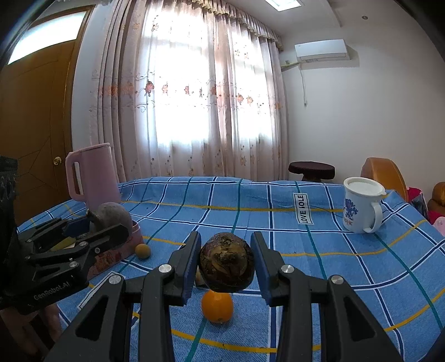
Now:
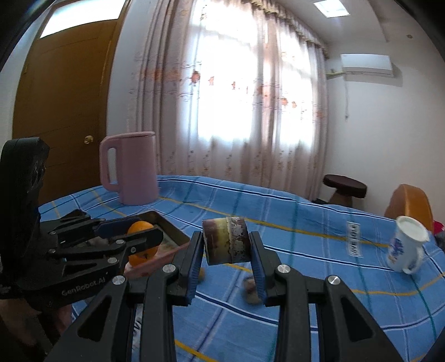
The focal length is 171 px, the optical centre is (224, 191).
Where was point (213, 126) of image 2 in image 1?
[172, 132]
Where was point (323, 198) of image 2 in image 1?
hidden
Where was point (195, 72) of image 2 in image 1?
[148, 83]
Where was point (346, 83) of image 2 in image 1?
[302, 72]
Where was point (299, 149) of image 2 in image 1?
[260, 142]
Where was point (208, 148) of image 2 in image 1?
[169, 154]
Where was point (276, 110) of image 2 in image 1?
[231, 107]
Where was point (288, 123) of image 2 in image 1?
[246, 118]
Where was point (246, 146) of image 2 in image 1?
[206, 146]
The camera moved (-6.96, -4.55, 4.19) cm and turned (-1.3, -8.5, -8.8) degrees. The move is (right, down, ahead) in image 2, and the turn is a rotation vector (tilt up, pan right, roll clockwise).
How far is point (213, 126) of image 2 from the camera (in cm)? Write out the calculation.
Same point in image 1: (172, 132)
Lens distortion: too large to triangulate
Depth ≈ 122.6 cm
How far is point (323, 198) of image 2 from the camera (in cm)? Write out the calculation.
Same point in image 1: hidden, so can't triangulate
Depth ≈ 225.1 cm
